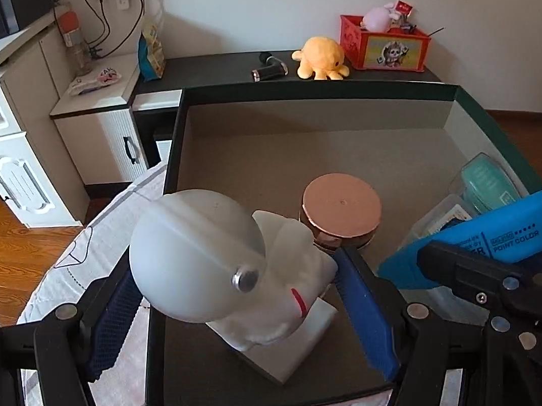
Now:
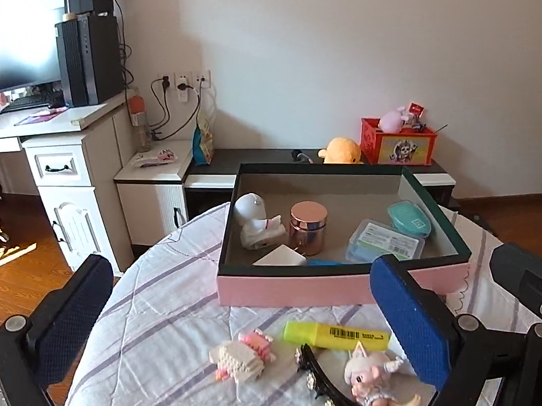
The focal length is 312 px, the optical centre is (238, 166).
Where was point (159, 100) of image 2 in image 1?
[95, 11]
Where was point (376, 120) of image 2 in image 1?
[359, 18]
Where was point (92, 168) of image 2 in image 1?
[18, 109]
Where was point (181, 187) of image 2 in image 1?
[128, 111]
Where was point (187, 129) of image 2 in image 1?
[132, 41]
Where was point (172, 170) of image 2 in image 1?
[116, 92]
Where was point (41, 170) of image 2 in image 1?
out of view
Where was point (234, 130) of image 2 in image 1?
[188, 35]
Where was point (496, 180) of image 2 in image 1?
[486, 92]
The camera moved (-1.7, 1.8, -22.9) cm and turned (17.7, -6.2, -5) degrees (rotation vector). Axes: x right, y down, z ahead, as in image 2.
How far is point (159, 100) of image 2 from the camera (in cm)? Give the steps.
Same point in image 1: (95, 11)
Lens distortion: too large to triangulate
Depth ≈ 145.5 cm
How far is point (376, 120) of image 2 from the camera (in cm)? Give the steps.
Same point in image 1: (359, 18)
Lens distortion: too large to triangulate
Depth ≈ 142.1 cm
